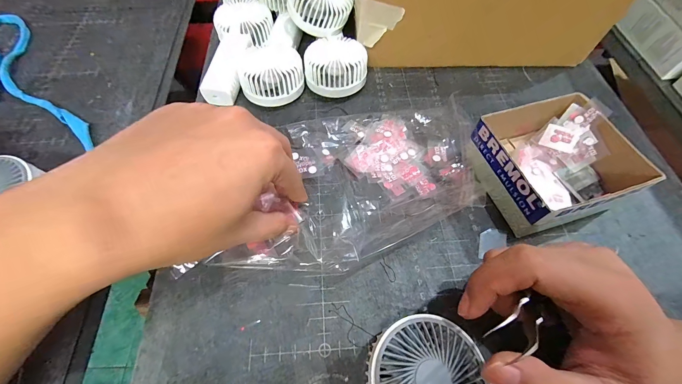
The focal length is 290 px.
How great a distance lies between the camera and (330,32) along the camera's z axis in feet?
1.002

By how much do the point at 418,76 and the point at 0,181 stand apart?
38.0cm

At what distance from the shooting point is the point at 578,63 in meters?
0.332

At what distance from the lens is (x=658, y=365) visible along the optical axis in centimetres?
12.9

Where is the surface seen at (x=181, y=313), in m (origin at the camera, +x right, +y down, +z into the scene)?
(-0.114, 0.087, 0.207)

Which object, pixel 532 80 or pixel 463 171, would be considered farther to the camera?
pixel 532 80

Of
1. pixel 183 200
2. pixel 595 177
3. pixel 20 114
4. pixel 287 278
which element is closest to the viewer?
pixel 183 200

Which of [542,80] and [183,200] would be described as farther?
[542,80]

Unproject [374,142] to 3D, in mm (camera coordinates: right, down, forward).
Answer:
(32, -47, 277)

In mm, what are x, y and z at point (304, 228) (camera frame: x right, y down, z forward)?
(-30, 30, 236)

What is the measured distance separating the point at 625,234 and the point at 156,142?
34.1cm

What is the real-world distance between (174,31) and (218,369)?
0.394 meters

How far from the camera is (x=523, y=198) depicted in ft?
0.709

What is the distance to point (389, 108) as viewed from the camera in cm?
30.4

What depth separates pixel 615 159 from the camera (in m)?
0.235

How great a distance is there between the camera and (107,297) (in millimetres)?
224

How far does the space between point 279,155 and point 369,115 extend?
0.513ft

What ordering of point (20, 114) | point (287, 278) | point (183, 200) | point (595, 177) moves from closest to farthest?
point (183, 200), point (287, 278), point (595, 177), point (20, 114)

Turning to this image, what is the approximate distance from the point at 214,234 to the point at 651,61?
19.22 inches

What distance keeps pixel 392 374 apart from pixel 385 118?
0.726 ft

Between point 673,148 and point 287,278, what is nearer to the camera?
point 287,278

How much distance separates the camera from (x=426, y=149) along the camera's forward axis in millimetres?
274

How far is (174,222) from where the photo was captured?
0.441 feet
